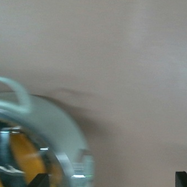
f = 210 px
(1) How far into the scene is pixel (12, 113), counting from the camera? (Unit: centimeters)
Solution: Around 28.7 centimeters.
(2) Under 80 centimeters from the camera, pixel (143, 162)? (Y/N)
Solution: Y.
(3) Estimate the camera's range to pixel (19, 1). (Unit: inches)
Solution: That's 15.3 inches.
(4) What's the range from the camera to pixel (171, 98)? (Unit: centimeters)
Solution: The camera is 37.9 centimeters from pixel (171, 98).
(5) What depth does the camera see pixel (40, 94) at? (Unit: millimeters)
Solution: Approximately 403 millimeters.
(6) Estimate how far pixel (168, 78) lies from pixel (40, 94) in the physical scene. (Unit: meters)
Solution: They're about 0.235 meters apart.
